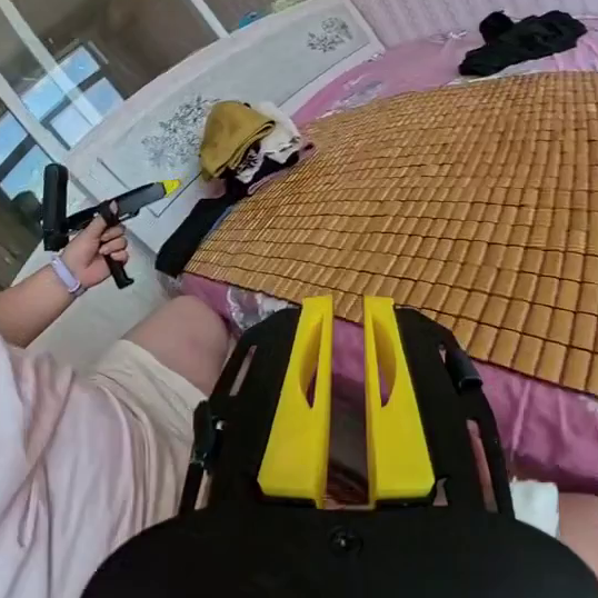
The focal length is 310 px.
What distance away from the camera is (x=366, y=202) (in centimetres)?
56.8

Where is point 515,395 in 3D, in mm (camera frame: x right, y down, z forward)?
(202, 93, 239)

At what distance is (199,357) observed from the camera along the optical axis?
21.94 inches

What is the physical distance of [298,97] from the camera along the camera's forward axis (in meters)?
1.413

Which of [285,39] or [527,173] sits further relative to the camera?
[285,39]

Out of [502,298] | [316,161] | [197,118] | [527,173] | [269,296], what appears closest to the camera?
[502,298]

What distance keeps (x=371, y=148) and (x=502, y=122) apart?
32.5 cm

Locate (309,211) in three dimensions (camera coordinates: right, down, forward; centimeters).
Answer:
(2.1, -19.1, 66.8)

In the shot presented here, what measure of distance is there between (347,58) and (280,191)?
1.360 m

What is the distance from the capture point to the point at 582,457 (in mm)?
181

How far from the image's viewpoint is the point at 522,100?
1.654 ft

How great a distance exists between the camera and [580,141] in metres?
0.345

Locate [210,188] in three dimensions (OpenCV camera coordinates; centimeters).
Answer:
(-37.1, -44.8, 121.6)

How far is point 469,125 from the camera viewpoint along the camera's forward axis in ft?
1.815

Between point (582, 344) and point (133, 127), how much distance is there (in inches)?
57.98

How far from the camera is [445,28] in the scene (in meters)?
1.310

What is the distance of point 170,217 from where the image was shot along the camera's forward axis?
1204 mm

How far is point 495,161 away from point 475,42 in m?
1.155

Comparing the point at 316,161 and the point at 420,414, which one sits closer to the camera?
the point at 420,414

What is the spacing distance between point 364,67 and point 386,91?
0.760 meters

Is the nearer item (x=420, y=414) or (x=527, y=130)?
(x=420, y=414)

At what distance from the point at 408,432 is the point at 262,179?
3.202 ft

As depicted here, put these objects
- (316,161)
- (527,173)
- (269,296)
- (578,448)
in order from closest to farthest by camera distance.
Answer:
(578,448), (527,173), (269,296), (316,161)
